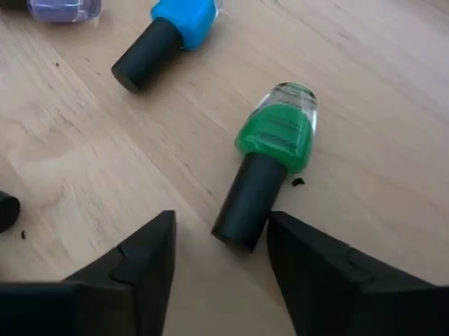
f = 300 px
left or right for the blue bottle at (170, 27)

left

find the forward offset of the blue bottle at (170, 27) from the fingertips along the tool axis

3.4cm

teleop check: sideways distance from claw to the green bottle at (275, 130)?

right: 1.5cm

